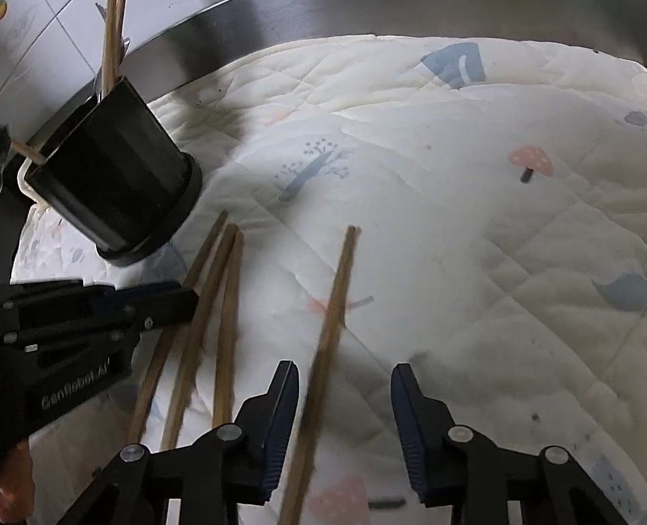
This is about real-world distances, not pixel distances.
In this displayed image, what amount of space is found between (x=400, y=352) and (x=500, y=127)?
0.517 ft

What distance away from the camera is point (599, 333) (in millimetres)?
104

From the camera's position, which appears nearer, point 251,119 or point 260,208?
point 260,208

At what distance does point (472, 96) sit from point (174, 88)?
27.6 centimetres

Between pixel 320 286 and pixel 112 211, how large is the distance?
0.153 metres

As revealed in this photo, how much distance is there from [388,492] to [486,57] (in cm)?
27.5

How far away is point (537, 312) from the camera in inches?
4.74

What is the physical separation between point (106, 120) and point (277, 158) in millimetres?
125

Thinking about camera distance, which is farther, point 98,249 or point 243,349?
point 98,249

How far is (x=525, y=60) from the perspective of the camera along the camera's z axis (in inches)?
7.10

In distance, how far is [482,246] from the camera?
0.479 feet

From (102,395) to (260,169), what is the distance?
19.4cm

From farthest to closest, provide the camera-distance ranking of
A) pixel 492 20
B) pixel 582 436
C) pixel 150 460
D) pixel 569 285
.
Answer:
pixel 492 20
pixel 569 285
pixel 582 436
pixel 150 460

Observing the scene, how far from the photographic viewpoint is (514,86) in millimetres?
190

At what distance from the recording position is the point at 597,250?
0.399 feet

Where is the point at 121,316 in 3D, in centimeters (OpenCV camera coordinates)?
(-9.3, 2.3, 12.8)

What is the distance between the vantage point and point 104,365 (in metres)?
0.098

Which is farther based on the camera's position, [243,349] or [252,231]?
[252,231]

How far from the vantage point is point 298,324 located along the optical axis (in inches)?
6.11

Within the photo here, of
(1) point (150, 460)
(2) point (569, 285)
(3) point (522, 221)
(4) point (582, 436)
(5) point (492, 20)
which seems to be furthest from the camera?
(5) point (492, 20)

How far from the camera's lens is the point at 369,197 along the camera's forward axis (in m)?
0.182

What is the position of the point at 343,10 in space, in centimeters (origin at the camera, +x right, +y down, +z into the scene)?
(1.2, -20.5, 20.8)

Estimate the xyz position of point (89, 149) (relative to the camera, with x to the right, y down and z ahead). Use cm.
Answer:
(-14.4, -7.1, 15.5)
